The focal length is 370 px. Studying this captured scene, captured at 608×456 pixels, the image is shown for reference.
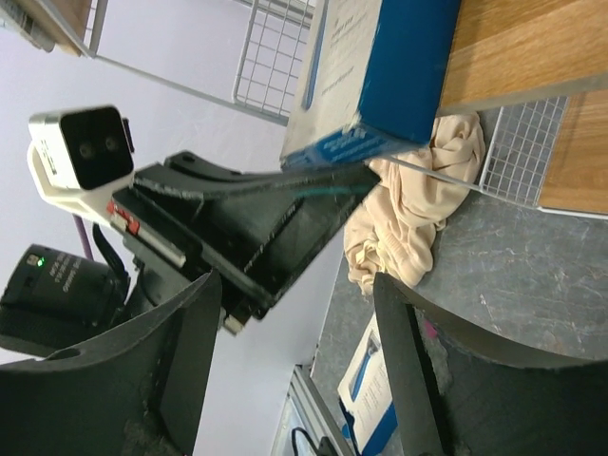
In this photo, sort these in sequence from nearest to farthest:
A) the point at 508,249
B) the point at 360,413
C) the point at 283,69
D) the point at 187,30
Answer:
the point at 508,249, the point at 360,413, the point at 187,30, the point at 283,69

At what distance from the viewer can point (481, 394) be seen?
0.202ft

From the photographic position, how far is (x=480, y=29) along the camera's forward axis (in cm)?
12.7

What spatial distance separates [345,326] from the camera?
2.262ft

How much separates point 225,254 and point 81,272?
10.7 centimetres

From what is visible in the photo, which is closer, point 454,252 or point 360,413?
point 454,252

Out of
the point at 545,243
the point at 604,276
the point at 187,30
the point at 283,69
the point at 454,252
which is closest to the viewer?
the point at 604,276

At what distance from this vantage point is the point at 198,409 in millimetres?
115

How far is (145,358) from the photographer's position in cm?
7.8

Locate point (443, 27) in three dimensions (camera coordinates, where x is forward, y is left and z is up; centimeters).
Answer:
(13.7, -5.3, 7.5)

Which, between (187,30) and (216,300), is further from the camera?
(187,30)

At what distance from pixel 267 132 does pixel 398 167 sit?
32.5cm

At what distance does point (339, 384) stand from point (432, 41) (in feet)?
2.10

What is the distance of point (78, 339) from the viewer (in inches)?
8.67

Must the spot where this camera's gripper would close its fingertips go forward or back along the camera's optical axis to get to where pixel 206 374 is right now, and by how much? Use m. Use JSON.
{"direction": "back", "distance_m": 0.024}

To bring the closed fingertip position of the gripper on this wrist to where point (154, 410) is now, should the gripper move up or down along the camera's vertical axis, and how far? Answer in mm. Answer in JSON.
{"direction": "down", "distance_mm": 20}

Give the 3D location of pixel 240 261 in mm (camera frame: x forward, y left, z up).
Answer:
(192, 32, -17)

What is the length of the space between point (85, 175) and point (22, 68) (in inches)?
23.11

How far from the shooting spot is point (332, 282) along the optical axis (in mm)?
860

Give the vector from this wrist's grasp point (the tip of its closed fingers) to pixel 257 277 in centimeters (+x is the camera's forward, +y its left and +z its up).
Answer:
(4.2, 2.1, -0.4)

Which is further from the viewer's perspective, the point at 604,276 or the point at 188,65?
the point at 188,65

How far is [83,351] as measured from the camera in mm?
75

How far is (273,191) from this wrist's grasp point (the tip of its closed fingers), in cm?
5.3

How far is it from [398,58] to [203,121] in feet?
2.08

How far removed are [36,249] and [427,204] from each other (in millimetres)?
391

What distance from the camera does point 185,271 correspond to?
0.627 feet

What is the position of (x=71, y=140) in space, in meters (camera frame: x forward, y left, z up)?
(0.193, 0.121, 0.046)
